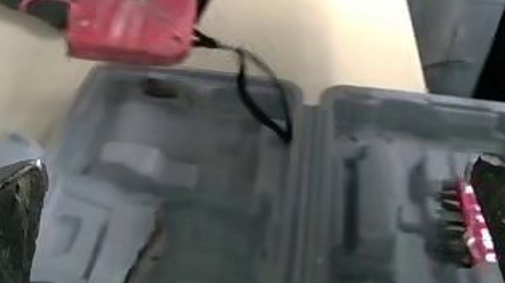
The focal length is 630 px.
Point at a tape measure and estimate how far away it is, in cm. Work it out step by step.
Location: (132, 7)
Edges: (70, 2), (197, 11)
Size in the image = sqrt((197 - 70)**2 + (11 - 2)**2) = 127 px
Actual size ~ 5.9 cm
Distance from the camera = focal length * actual size / size in the image = 630 * 5.9 / 127 = 29.3 cm
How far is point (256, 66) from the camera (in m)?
0.38
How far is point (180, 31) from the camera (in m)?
0.29
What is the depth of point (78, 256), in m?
0.25
